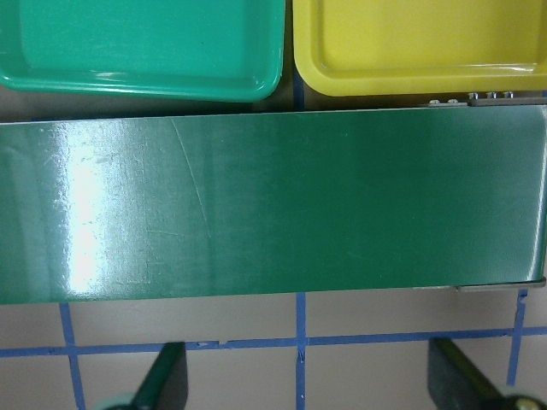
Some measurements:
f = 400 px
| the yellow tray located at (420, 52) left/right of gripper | right |
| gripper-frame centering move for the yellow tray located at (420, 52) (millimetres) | right by 119 / up by 173 |
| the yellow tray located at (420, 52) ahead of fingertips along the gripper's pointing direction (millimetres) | 221 |
